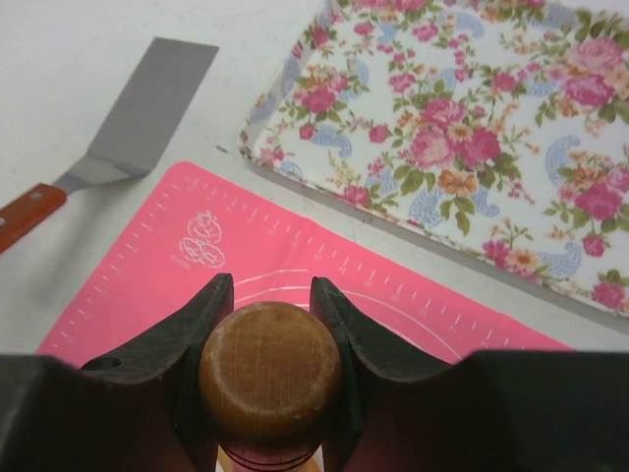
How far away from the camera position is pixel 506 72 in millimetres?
324

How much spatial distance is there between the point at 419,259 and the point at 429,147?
0.272ft

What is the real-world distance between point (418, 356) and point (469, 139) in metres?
0.259

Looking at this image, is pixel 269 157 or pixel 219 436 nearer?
pixel 219 436

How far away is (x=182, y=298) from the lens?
29.2 centimetres

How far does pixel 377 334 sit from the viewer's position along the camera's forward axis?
3.69 inches

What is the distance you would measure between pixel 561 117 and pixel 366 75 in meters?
0.141

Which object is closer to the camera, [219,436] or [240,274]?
[219,436]

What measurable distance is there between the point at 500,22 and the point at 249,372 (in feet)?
1.191

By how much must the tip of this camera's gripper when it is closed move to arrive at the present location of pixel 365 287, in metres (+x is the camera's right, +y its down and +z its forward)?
(0.047, 0.015, 0.131)

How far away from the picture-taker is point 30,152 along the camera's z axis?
0.360 metres

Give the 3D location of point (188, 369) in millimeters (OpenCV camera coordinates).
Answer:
(-25, 26, 81)

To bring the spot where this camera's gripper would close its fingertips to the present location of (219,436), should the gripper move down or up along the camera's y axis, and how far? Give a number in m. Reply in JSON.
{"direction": "down", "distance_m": 0.018}

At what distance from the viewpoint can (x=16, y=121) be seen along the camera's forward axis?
1.236 ft

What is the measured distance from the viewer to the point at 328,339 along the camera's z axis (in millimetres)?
83

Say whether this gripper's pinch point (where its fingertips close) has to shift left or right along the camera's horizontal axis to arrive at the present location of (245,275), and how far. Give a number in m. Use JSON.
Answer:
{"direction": "left", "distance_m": 0.033}

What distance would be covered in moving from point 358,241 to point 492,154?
11.0 centimetres

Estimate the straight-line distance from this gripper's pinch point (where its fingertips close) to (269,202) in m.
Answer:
0.169

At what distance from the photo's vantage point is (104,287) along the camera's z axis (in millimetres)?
302

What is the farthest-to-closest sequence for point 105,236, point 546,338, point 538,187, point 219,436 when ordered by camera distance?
point 105,236, point 538,187, point 546,338, point 219,436

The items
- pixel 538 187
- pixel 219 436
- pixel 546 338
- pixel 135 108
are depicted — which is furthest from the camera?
pixel 135 108

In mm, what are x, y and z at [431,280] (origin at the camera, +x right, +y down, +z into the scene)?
(73, 28, 276)

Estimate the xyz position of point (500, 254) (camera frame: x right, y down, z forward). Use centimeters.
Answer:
(11.5, 1.1, 27.5)

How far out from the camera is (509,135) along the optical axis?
0.304 meters

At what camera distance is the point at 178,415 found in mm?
73

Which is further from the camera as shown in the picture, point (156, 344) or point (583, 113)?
point (583, 113)

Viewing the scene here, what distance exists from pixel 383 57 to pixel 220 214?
0.591 ft
